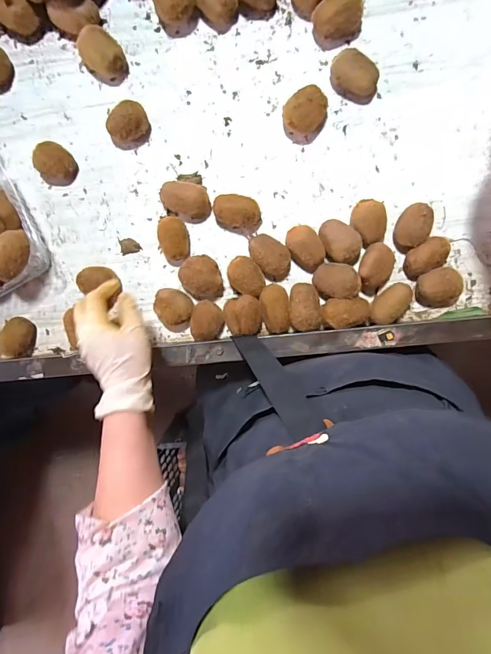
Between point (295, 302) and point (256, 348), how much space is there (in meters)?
0.079

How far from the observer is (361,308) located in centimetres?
49.5

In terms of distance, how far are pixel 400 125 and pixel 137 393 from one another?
47.2 cm

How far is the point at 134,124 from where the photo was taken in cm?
49.7

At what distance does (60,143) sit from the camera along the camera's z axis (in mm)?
530

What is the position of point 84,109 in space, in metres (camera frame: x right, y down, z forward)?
(-0.222, -0.301, 0.528)

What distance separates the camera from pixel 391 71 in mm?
499

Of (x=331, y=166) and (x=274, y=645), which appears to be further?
(x=331, y=166)

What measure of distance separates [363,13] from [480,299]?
404mm

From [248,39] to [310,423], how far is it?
499 mm

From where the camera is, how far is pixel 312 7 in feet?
1.571

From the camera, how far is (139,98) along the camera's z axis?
522 mm

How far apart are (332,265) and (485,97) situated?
11.58 inches

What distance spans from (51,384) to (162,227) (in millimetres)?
1122

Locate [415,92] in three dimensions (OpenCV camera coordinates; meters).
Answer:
(0.221, -0.305, 0.498)

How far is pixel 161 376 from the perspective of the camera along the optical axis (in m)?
1.221

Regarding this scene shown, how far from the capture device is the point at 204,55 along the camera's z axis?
0.512 meters

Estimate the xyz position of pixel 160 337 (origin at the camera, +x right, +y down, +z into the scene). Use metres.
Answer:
(-0.121, 0.014, 0.542)

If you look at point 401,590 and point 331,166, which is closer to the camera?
point 401,590

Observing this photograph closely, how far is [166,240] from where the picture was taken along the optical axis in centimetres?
50.5
